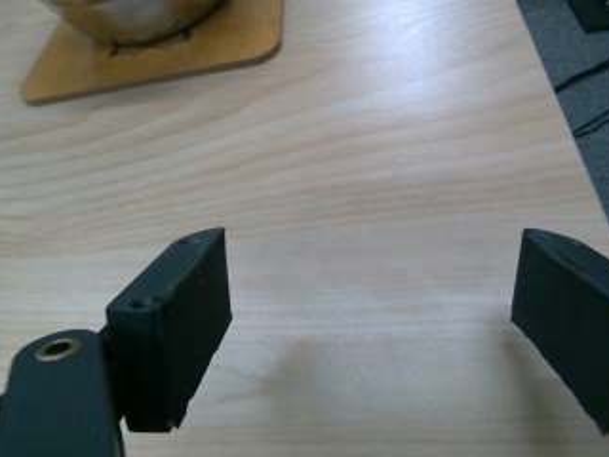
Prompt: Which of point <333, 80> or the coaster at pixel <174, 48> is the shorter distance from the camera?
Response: Point <333, 80>

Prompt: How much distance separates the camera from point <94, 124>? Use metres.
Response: 0.201 m

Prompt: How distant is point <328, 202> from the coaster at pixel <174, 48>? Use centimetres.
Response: 13.1 cm

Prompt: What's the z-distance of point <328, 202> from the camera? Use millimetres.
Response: 144 mm

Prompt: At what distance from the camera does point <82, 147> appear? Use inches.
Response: 7.6 in

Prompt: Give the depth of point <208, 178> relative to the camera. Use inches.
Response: 6.5 in

